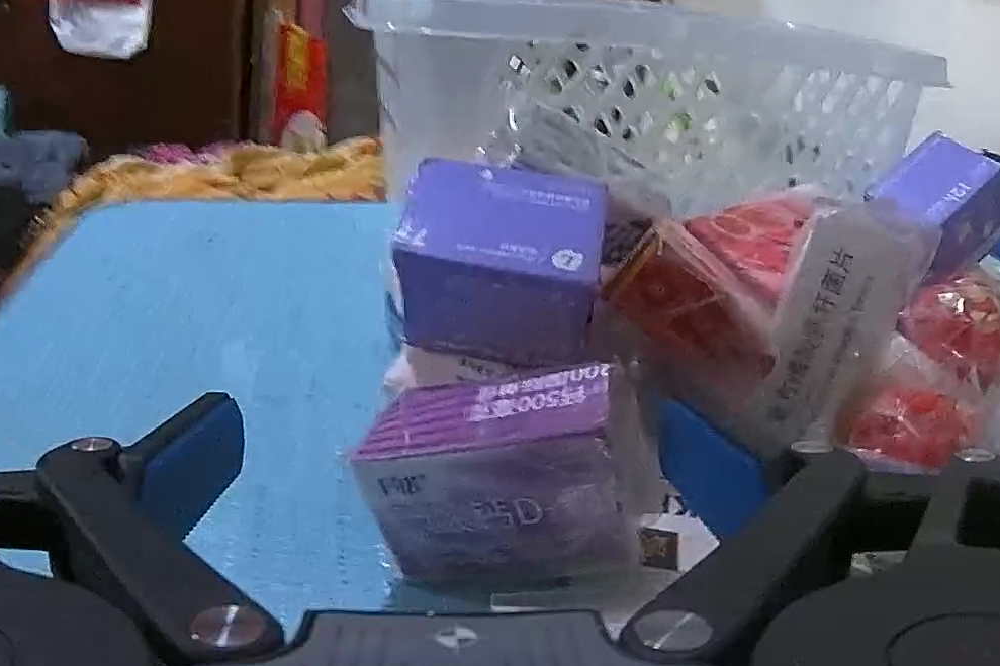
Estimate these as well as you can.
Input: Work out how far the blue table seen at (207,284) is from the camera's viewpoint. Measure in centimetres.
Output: about 33cm
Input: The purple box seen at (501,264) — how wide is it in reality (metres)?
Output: about 0.05m
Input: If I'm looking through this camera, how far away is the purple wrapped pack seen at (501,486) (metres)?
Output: about 0.15m
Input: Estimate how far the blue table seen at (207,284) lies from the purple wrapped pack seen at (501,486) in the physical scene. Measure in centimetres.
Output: about 22cm
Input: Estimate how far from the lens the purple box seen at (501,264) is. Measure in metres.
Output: about 0.19m
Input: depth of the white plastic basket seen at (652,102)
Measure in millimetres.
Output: about 284mm
